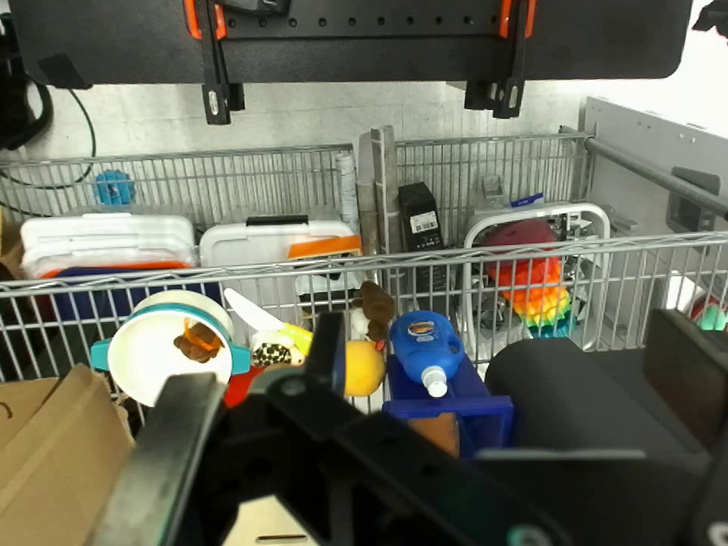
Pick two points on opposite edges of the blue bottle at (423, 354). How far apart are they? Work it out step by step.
Actual size ≈ 6.9 cm
Edge pixels: (402, 366), (457, 337)
Size in pixels = √((457 - 402)² + (366 - 337)²) = 62 px
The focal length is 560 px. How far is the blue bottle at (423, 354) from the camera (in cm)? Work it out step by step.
Depth = focal length × actual size / size in pixels = 560 × 6.9 / 62 = 62.3 cm
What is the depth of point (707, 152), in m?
0.858
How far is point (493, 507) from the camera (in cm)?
7.4
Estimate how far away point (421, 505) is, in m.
0.077
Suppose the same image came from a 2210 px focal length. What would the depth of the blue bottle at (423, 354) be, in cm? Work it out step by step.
Depth = focal length × actual size / size in pixels = 2210 × 6.9 / 62 = 246.0 cm
